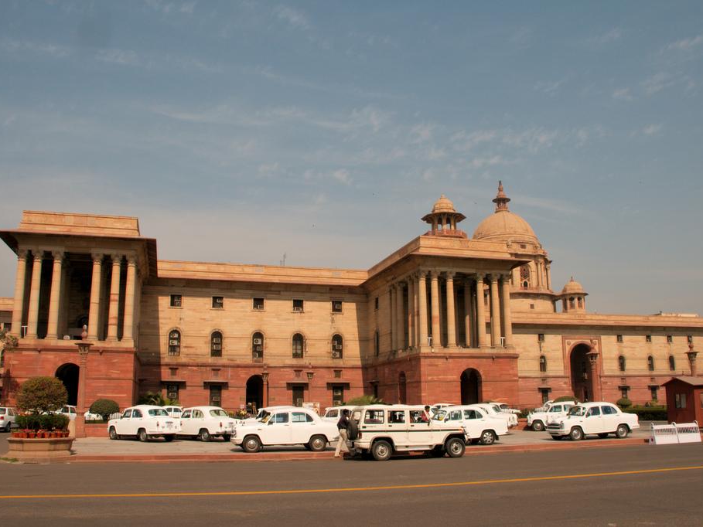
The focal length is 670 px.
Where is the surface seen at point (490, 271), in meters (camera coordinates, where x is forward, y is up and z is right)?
(51.77, -0.63, 10.73)

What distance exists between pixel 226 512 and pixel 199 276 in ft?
148

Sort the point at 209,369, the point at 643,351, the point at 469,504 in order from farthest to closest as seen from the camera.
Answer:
the point at 643,351 > the point at 209,369 > the point at 469,504

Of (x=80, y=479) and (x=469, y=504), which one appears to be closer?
(x=469, y=504)

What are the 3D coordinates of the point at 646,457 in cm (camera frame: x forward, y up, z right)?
(2174, -630, 957)

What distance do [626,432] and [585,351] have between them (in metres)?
44.4

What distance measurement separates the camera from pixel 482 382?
161 feet

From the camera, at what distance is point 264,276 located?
189ft

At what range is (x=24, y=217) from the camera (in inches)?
1790

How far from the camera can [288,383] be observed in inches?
2225

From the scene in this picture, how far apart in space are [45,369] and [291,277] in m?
21.5

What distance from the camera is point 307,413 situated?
27147mm

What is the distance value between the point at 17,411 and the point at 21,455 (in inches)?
752

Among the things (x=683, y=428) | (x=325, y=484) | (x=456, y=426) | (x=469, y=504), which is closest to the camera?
(x=469, y=504)

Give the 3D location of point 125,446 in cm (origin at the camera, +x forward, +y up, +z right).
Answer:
(2946, -801, -988)

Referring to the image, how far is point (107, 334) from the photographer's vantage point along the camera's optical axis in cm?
4798

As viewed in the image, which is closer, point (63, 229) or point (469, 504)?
point (469, 504)

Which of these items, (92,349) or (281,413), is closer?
(281,413)

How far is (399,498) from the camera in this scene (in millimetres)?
13839

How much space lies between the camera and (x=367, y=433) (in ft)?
75.1

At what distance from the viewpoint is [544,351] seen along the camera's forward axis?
6898 cm

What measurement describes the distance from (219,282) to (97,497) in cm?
4331

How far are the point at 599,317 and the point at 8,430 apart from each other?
57.0m
